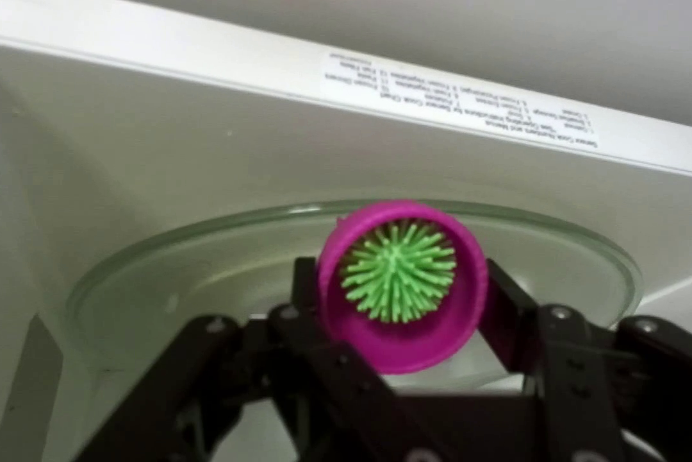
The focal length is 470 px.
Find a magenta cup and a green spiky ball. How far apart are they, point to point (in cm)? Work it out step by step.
Magenta cup: pixel (402, 348), depth ≈ 16.8 cm
Green spiky ball: pixel (399, 265), depth ≈ 15.8 cm
Difference in the image plane ≈ 3.1 cm
Depth difference = 16.8 - 15.8 = 1.0 cm
Total distance = √(difference in the image plane² + depth difference²) = √(3.1² + 1.0²) = 3.3 cm
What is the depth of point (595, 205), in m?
0.23
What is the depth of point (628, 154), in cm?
20.4
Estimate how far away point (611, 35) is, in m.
0.21
